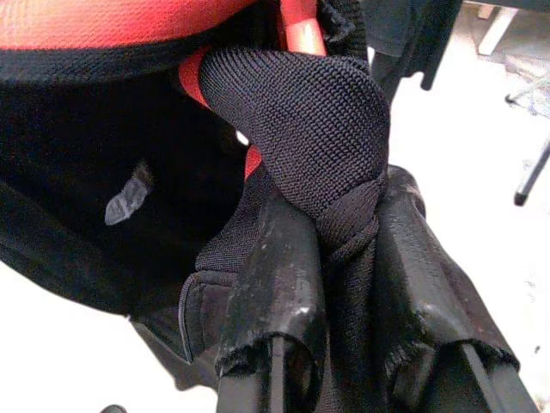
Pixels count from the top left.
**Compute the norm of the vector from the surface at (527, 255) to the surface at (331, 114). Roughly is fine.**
105 centimeters.

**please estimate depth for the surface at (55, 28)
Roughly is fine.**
7 centimeters.

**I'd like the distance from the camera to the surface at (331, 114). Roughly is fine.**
7 centimeters.

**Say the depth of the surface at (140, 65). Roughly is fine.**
7 centimeters.

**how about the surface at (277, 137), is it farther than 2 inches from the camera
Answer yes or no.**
Yes.

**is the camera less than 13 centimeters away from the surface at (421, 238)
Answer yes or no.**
Yes.

